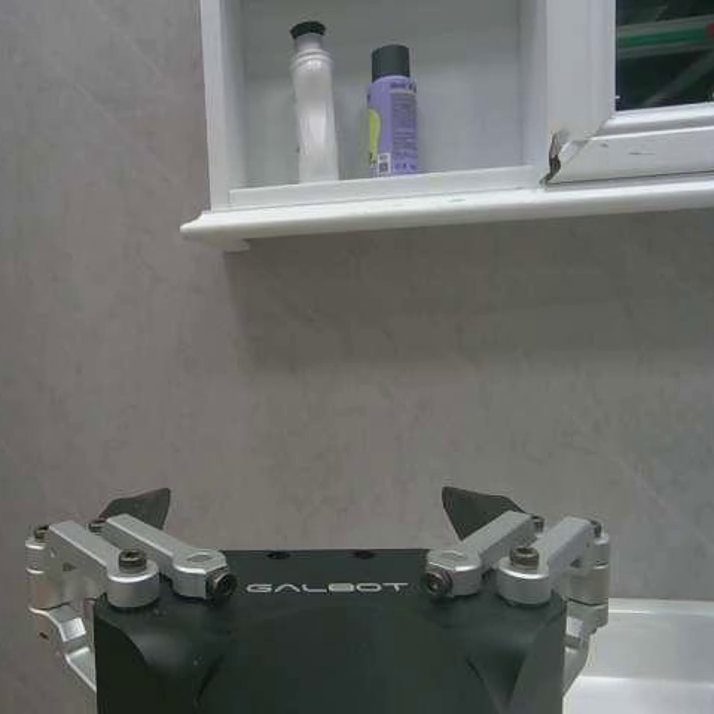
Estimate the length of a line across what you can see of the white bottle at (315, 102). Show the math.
Physical size ≈ 3.2 cm
Edge pixels: (294, 104), (331, 102)
Size in pixels = sqrt((331 - 294)^2 + (104 - 102)^2) = 37 px
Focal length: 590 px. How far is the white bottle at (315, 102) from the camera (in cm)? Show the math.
Depth = focal length * physical size / size in pixels = 590 * 3.2 / 37 = 51.0 cm
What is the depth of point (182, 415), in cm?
61.6
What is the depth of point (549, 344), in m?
0.55
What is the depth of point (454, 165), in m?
0.55
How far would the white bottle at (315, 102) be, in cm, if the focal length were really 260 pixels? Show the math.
Depth = focal length * physical size / size in pixels = 260 * 3.2 / 37 = 22.5 cm
